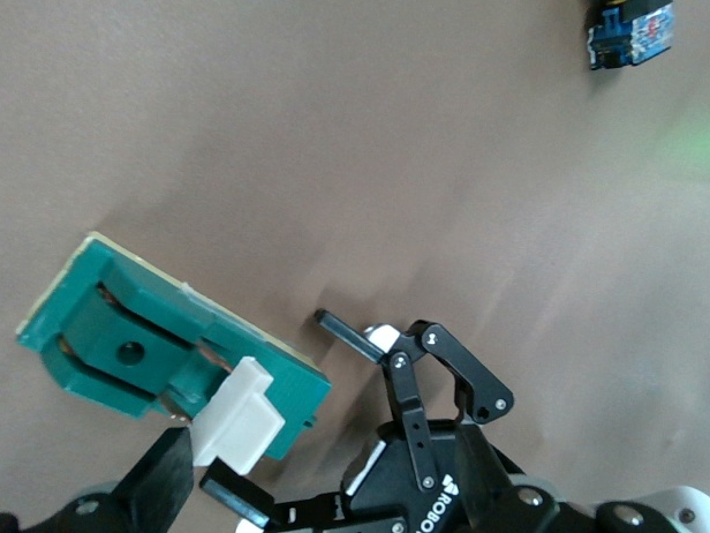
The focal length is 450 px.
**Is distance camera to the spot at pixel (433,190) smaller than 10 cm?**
no

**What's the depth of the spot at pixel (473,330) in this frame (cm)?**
28.5 cm

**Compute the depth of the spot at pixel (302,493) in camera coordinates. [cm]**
25.4 cm

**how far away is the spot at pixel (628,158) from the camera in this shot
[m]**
0.315 m

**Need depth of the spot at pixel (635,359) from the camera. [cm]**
38.1 cm

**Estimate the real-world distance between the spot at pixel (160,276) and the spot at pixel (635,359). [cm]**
38.6 cm

